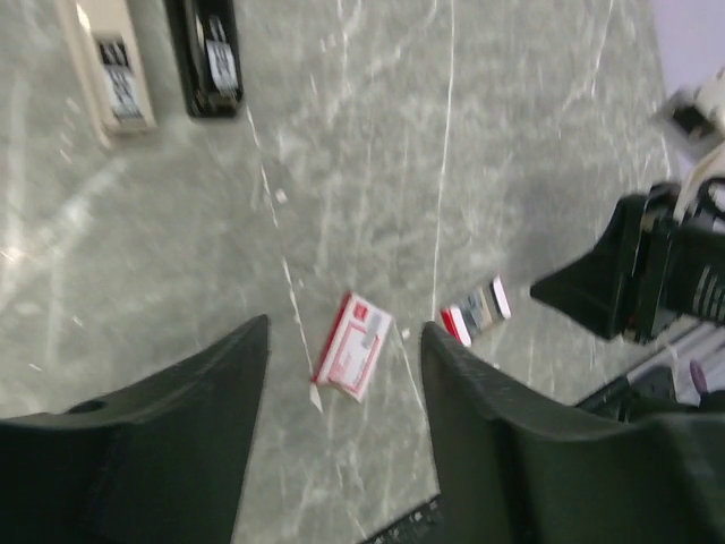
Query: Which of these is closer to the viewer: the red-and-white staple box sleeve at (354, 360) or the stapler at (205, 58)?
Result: The stapler.
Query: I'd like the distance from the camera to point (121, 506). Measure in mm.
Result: 63 millimeters.
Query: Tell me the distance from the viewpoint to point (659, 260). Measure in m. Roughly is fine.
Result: 0.26 meters.
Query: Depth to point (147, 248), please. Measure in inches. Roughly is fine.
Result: 10 inches.
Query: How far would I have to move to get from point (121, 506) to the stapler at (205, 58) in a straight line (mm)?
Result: 246 millimeters.
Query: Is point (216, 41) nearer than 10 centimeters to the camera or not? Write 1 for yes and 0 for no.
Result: 0
